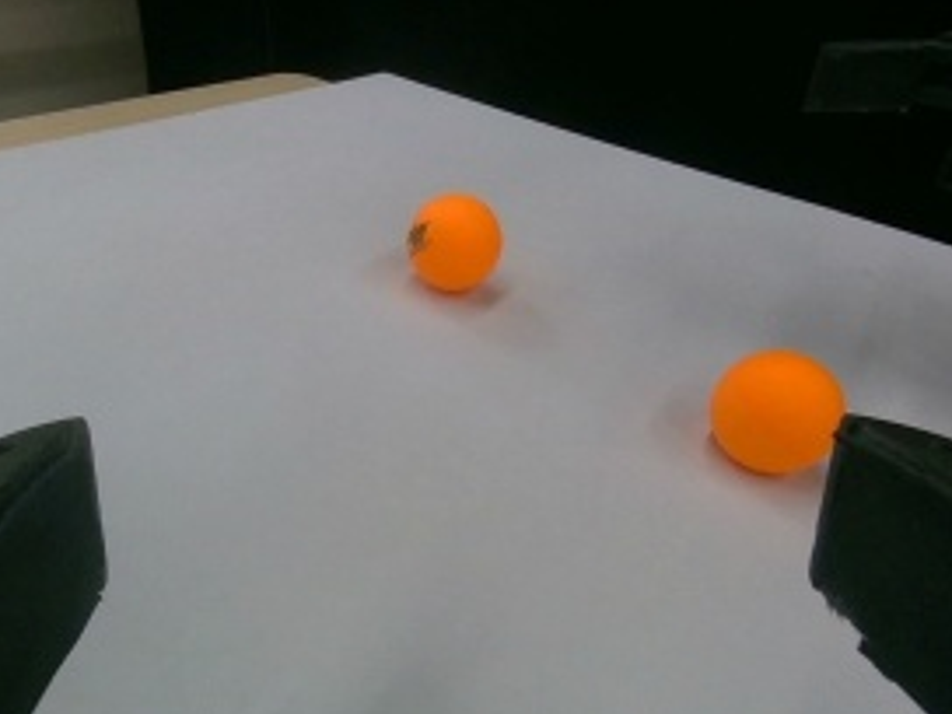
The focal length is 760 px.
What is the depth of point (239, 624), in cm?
18.1
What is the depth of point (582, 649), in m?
0.19
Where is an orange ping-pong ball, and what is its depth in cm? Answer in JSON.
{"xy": [778, 393], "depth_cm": 23.3}
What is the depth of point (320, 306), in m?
0.31
